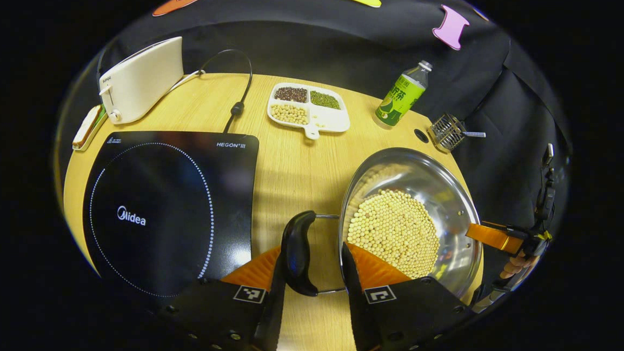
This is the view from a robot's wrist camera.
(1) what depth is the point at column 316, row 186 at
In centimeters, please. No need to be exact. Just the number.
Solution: 22
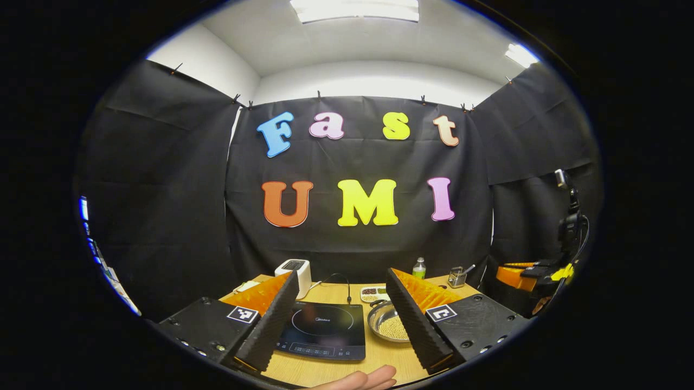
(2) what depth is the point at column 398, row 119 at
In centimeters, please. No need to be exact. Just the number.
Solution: 101
